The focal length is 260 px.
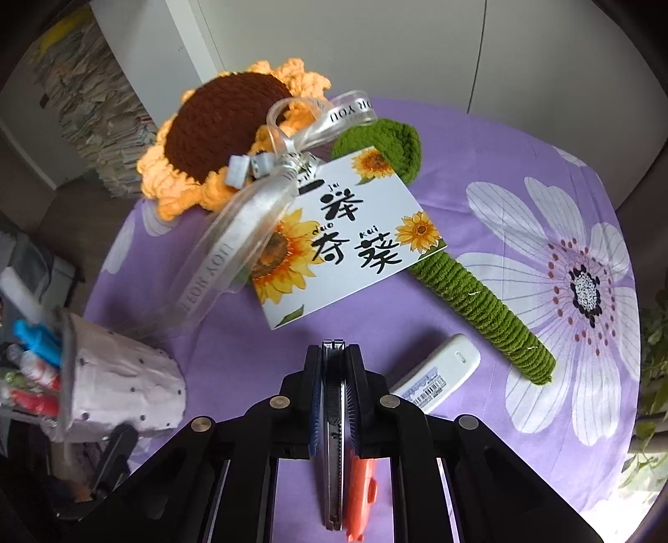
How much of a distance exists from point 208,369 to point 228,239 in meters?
0.09

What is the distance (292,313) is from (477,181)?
0.624 ft

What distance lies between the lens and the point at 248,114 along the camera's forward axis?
163 mm

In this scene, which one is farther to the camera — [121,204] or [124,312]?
[121,204]

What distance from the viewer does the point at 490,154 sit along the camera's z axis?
200 mm

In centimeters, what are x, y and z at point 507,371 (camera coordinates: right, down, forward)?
(11.2, 5.5, 13.1)

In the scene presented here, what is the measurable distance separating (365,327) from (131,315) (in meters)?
0.20

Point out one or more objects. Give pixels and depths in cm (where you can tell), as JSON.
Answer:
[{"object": "card", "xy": [351, 238], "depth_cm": 14.5}, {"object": "clear ribbon", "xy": [259, 209]}]

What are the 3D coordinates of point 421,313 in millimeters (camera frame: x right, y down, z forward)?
(55, 18, 153)

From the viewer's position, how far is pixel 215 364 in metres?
0.15

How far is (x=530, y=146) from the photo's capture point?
0.666 ft

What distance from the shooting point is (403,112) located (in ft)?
0.77

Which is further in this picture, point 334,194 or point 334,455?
point 334,194

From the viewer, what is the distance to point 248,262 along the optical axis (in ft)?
0.45

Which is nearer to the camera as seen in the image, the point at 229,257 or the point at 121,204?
the point at 229,257

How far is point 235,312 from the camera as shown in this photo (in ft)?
0.55

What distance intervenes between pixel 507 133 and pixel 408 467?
0.33m

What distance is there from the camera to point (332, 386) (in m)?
0.12
